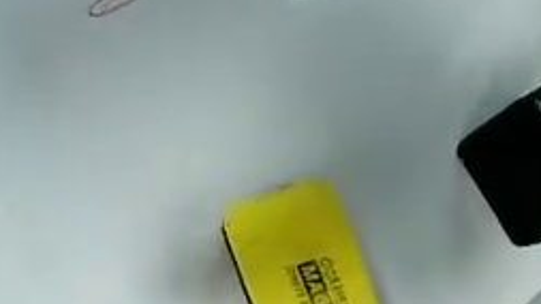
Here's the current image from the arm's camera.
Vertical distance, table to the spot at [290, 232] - 2.7 cm
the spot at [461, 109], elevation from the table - 0.0 cm
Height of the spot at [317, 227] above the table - 2.7 cm
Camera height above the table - 20.6 cm
